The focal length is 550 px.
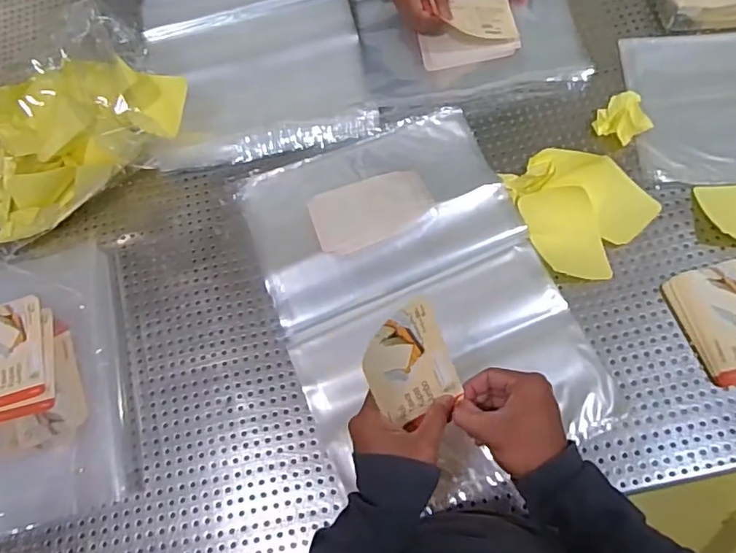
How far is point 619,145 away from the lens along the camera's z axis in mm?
711

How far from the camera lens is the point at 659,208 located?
67.7 cm

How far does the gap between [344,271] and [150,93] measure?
0.344m

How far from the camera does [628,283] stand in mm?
659

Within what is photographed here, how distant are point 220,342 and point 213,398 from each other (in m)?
0.068

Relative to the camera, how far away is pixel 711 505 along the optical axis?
1.256 m

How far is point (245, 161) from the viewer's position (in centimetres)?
76.1

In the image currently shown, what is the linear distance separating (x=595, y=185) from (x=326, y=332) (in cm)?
37.6

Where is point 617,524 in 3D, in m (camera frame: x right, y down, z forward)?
(0.188, 0.187, 0.414)

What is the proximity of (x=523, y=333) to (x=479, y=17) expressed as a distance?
0.455 metres

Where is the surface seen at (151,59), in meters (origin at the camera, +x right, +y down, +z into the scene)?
(-0.306, -0.307, 0.778)

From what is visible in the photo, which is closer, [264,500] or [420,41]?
[264,500]

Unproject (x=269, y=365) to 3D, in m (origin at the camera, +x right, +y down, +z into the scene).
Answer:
(-0.117, 0.106, 0.655)

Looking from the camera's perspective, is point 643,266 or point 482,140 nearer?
point 643,266

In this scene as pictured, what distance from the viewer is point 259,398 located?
642 millimetres

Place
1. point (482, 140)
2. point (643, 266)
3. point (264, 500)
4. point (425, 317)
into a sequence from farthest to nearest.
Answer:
point (482, 140), point (643, 266), point (264, 500), point (425, 317)

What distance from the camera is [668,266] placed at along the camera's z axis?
0.662m

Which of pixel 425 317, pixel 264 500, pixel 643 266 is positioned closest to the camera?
pixel 425 317

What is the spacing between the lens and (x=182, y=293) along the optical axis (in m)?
0.694

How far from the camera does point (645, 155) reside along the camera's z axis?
70.6 cm

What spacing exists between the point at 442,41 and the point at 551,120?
0.648ft

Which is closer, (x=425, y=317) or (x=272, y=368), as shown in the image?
(x=425, y=317)

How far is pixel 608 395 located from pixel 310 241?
0.384 meters
